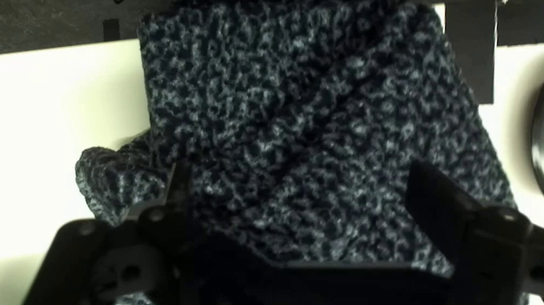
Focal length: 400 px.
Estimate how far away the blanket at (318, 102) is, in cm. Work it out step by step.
True span ≈ 26.8 cm
Edges: (142, 64), (490, 140)
Span in the image = √((490 − 142)² + (140 − 64)²) = 356 px
Distance from the camera = focal length × true span / span in the image = 400 × 26.8 / 356 = 30.1 cm
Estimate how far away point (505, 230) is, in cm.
10.7
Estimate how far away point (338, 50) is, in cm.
31.1
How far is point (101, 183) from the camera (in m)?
0.279
